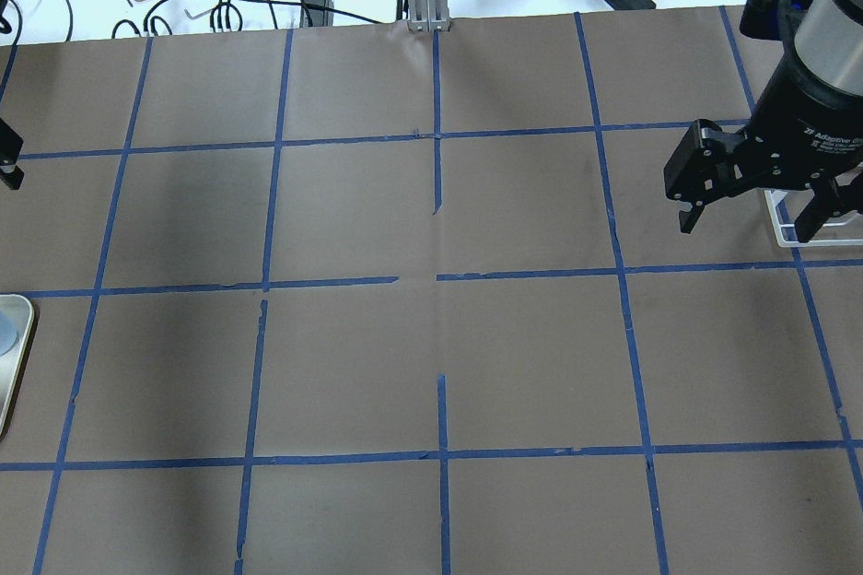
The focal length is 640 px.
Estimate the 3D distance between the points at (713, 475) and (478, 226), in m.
0.434
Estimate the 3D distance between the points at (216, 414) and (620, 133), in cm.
69.6
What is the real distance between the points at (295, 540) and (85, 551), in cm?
25.4
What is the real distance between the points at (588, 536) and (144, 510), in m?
0.528
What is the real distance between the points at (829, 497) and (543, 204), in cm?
50.2
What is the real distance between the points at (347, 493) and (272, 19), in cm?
87.2
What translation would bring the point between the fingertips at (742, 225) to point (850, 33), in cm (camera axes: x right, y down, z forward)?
-3.7, -8.2, -18.9
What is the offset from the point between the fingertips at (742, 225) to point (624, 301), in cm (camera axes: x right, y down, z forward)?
0.6, 7.0, 33.1
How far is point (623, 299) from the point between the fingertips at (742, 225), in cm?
34.0
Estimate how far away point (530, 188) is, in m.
0.940
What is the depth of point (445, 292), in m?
0.871
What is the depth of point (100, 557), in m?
0.759
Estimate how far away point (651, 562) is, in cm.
72.4
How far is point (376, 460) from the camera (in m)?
0.784
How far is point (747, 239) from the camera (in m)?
0.882
